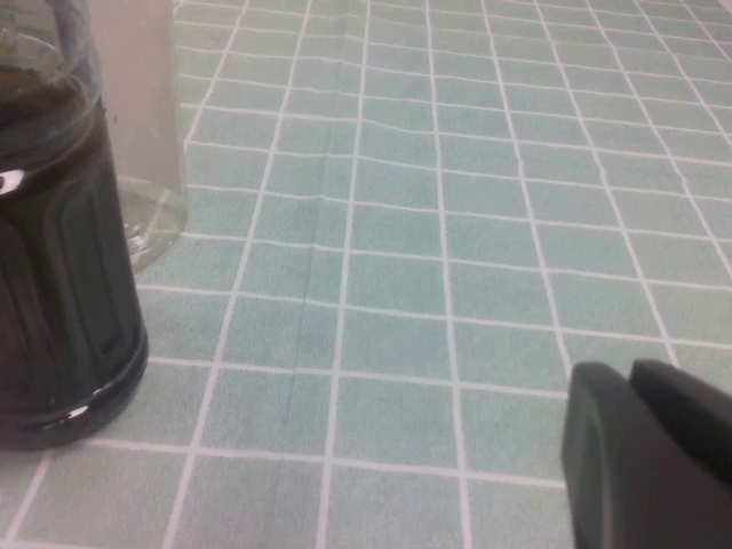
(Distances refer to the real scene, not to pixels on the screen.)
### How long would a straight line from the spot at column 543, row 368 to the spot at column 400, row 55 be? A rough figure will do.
roughly 30cm

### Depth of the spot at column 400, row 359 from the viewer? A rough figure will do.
roughly 29cm

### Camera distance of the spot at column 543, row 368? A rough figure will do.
roughly 30cm

